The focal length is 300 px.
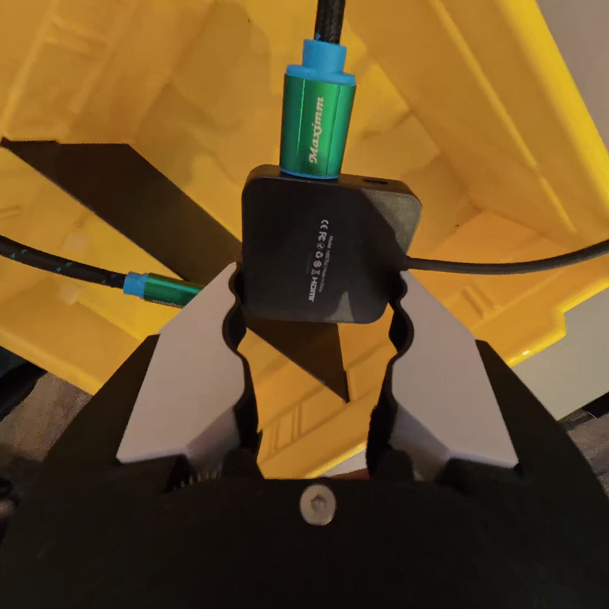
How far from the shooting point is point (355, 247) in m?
0.111

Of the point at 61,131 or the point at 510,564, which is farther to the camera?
the point at 61,131

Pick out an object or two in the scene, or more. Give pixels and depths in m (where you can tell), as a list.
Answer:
- yellow bin [112, 92]: 0.142 m
- small black HDMI switch [327, 248]: 0.112 m
- plain black cable [543, 264]

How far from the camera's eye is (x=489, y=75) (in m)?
0.096

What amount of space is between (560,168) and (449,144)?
7.3 cm

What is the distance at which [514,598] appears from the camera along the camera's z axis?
4.1 centimetres

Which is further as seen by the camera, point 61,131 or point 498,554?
point 61,131

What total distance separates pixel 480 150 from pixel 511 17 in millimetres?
69

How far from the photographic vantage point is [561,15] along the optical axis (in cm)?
14.2

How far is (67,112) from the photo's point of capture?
13.1 centimetres

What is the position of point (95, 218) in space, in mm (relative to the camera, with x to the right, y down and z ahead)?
(-140, -59, 209)

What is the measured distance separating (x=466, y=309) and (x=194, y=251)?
148 millimetres

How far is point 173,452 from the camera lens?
0.063 m

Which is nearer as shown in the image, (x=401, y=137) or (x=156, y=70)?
(x=156, y=70)

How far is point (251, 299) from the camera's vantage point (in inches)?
4.99

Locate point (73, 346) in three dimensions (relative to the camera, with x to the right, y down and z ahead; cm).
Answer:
(-16.5, 2.9, 22.6)

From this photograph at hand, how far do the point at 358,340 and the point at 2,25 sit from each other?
0.205 m

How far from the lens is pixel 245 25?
0.152 metres
